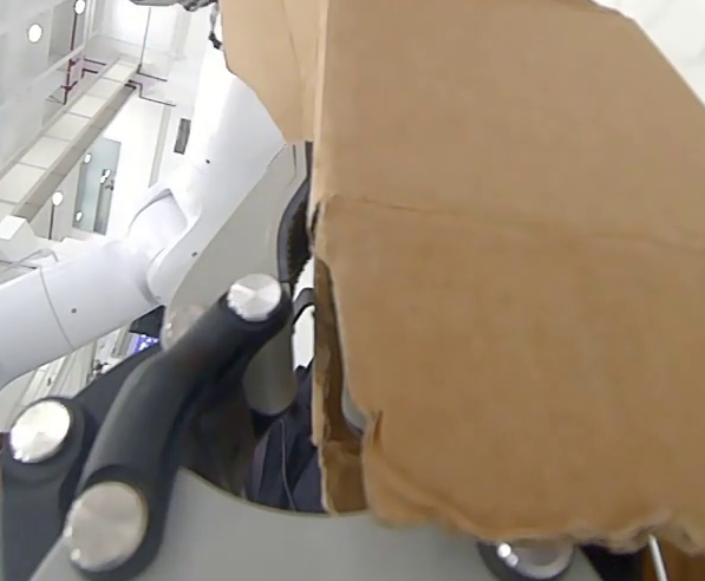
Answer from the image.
**Question:** distance the carton at 549,249 and the point at 352,183
Measure in inches.
**Answer:** 1.2 inches

**Question:** Is the carton at 549,249 at a shallower depth than the point at 134,236?
**Answer:** Yes

**Question:** From the camera's viewpoint, is the point at 352,183 closer in than the point at 468,5?
**Answer:** Yes

**Question:** In the actual world, the point at 30,26 is how far from the point at 537,145? Measure in inches.
**Answer:** 294.3 inches

